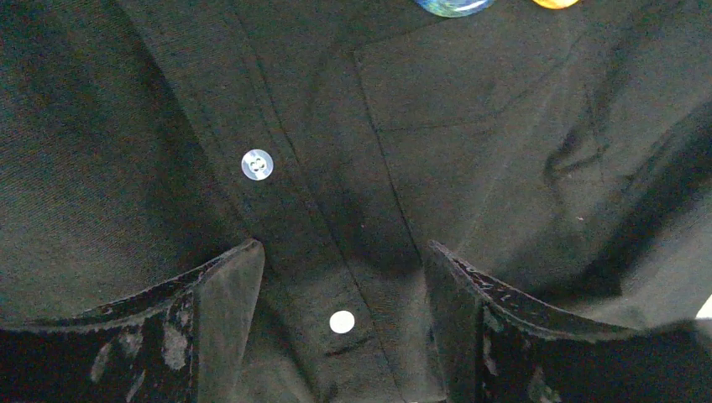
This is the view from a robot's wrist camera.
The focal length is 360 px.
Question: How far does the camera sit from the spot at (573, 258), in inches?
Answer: 7.7in

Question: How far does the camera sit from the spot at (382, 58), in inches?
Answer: 5.4in

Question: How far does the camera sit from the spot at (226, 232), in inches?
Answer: 5.5in

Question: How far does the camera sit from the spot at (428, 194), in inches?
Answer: 6.3in

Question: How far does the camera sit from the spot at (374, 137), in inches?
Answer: 5.7in

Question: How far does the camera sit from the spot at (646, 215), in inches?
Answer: 7.4in

